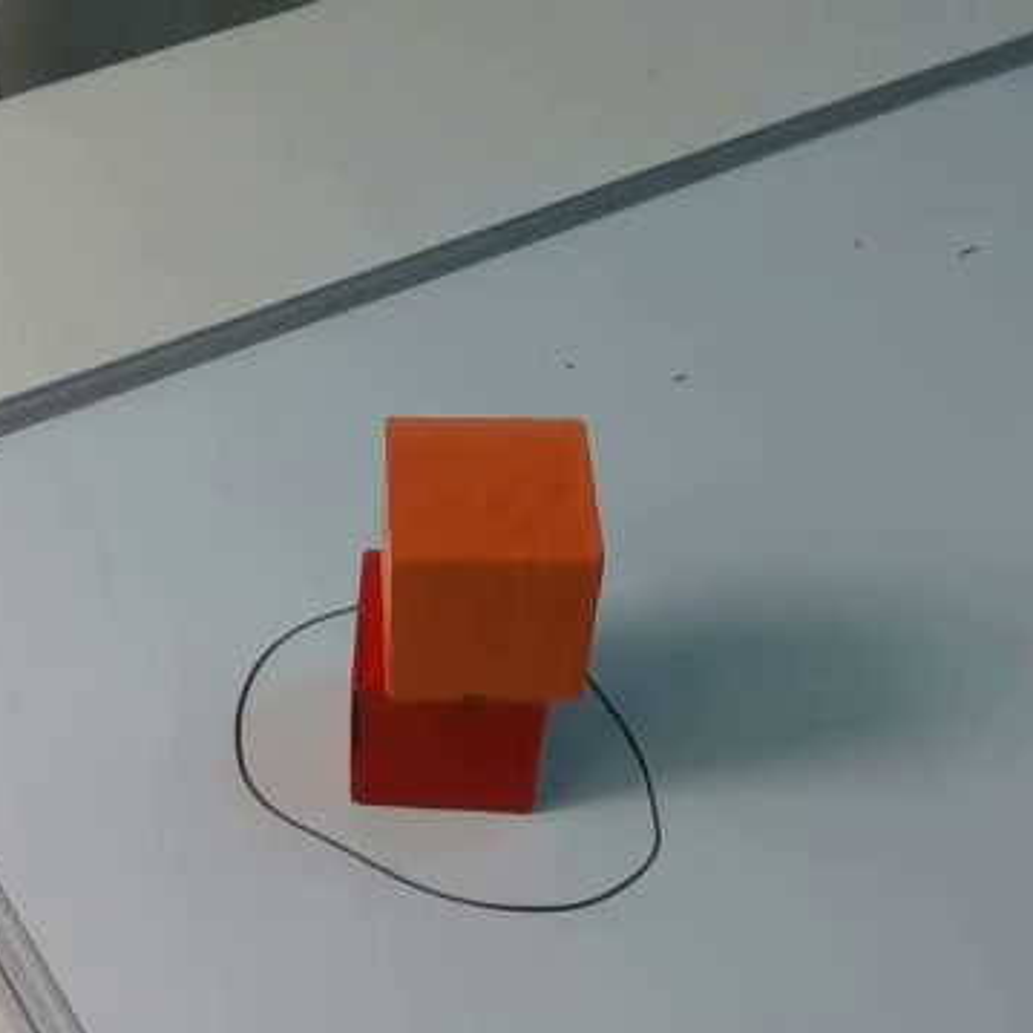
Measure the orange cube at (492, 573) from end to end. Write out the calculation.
Actual span ≈ 6.7 cm
Edges: (489, 697), (496, 421)
Apparent span = √((496 − 489)² + (697 − 421)²) = 276 px
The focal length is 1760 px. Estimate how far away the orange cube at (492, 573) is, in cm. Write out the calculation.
Depth = focal length × actual span ÷ apparent span = 1760 × 6.7 ÷ 276 = 42.7 cm
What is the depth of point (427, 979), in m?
0.443
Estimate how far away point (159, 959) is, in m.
0.448
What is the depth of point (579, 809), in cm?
47.8
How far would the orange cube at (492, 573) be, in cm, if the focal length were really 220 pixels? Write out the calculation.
Depth = focal length × actual span ÷ apparent span = 220 × 6.7 ÷ 276 = 5.3 cm
